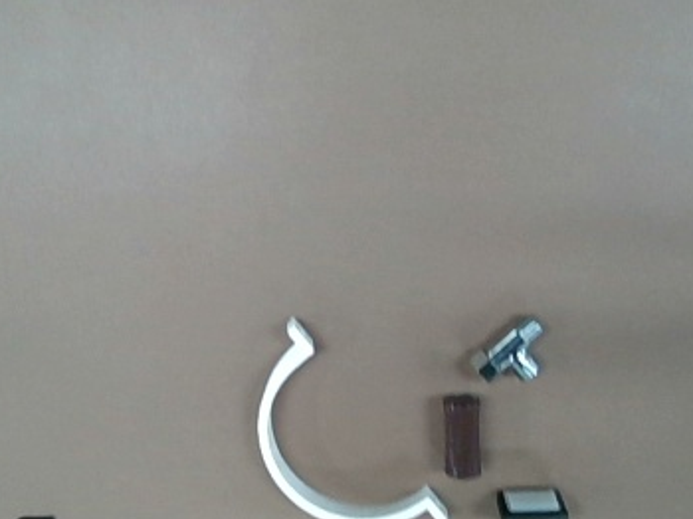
Input: Need depth of the spot at pixel (385, 234) from the camera. Tell me briefly.
Output: Depth: 59.3 cm.
Input: 110 cm: is the spot at pixel (339, 157) farther than that from the camera?
Output: no
Input: i need the depth for the spot at pixel (294, 464)
Tell me briefly.
Output: Roughly 62.1 cm from the viewpoint.
Input: At what distance from the camera does the spot at pixel (612, 254) appear? Tell me briefly.
Output: 59.1 cm from the camera.
Input: does the spot at pixel (129, 284) sit further than 100 cm away from the lens
Output: no
Input: Tell me how far into the scene the spot at pixel (26, 492) sits, measured from the camera. Tell me briefly.
Output: I'd estimate 63.1 cm.
Input: If I drew a straight line from the spot at pixel (385, 234) to the spot at pixel (129, 284), how long would it be? Tell me briefly.
Output: Best guess: 20.5 cm.
